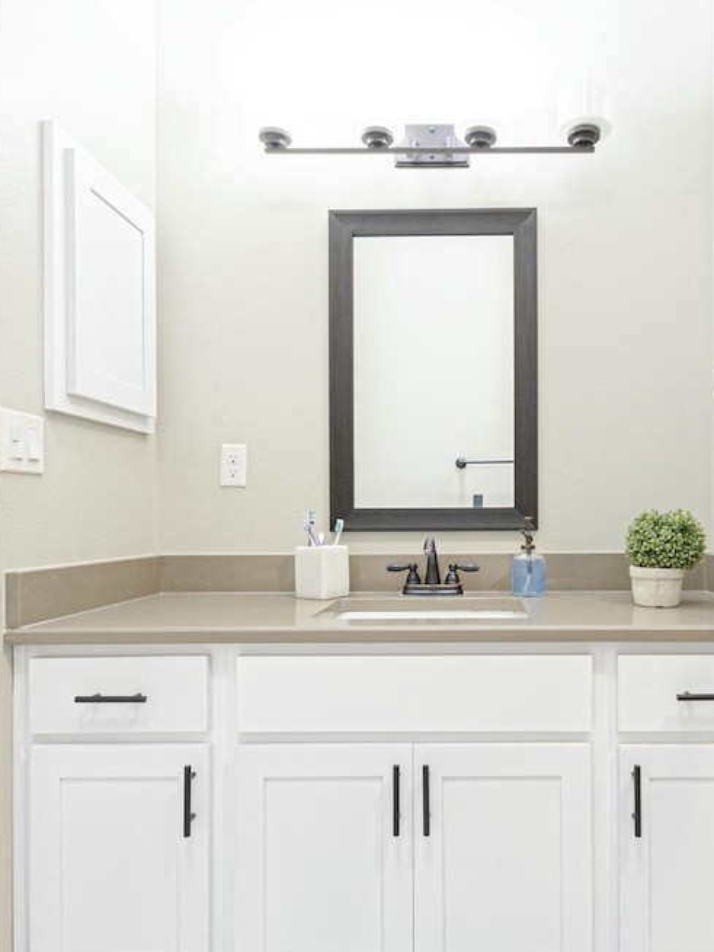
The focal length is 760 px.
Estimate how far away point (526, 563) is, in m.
1.860
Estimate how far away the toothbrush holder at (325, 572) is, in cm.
183.8
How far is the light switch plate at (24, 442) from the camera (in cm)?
140.7
